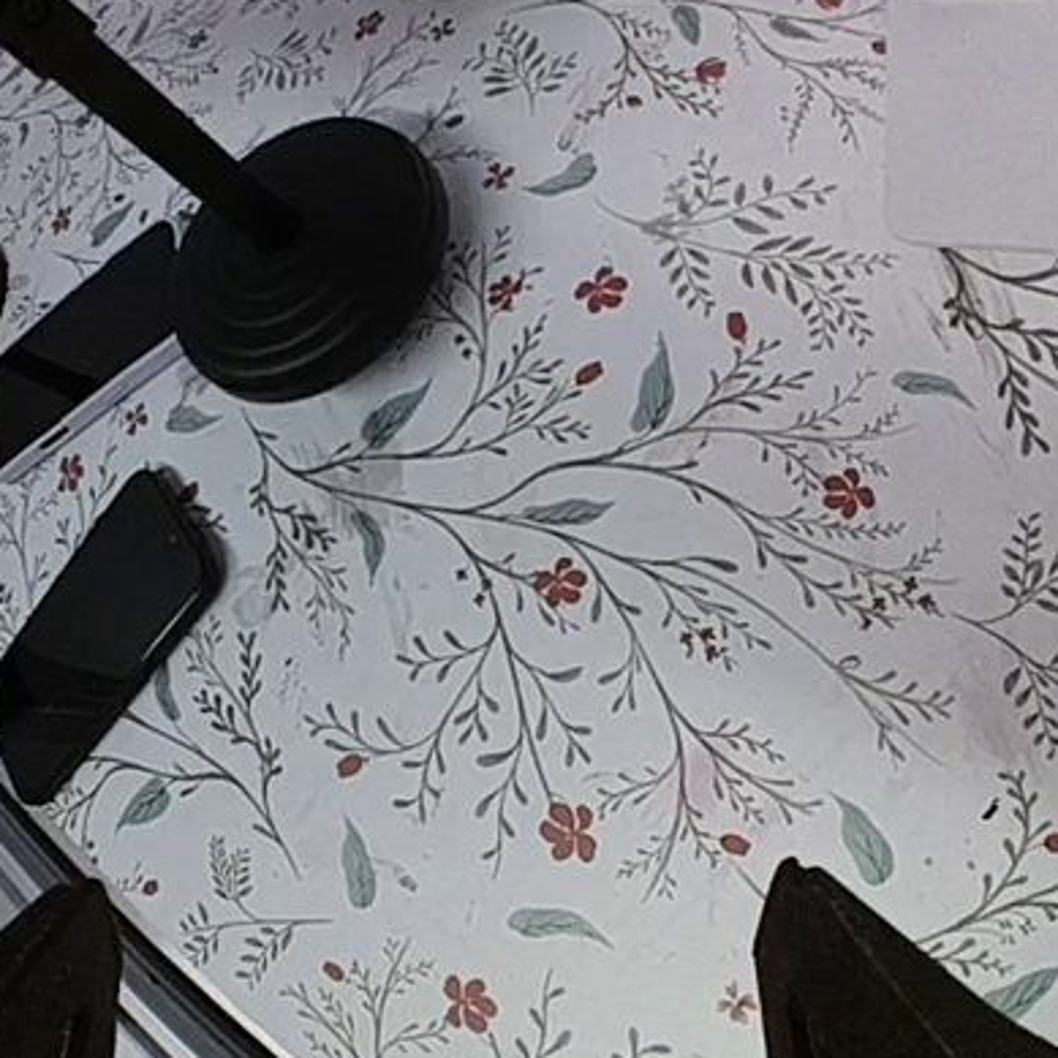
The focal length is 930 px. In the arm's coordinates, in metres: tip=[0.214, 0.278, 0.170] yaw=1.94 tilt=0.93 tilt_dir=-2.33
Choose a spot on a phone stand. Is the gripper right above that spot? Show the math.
Phone stand: at (991, 167)
Spot straight below the gripper: (739, 841)
Gap right in the picture ≈ 0.107 m
Gap up in the picture ≈ 0.174 m
Picture right, in the arm's axes = (cos(yaw), sin(yaw)) = (cos(1.94), sin(1.94)) = (-0.361, 0.933)
Picture up, in the arm's axes = (-sin(yaw), cos(yaw)) = (-0.933, -0.361)
Move = gap right · picture right + gap up · picture up = 0.107 · (-0.361, 0.933) + 0.174 · (-0.933, -0.361) = (-0.201, 0.037) m
Goal = tip + move = (0.214, 0.278) + (-0.201, 0.037) = (0.013, 0.315) m
Distance to move = √((-0.201)² + 0.037²) = 0.204 m
Lined up (within 0.02 m)? 0.204 ≥ 0.02, so no
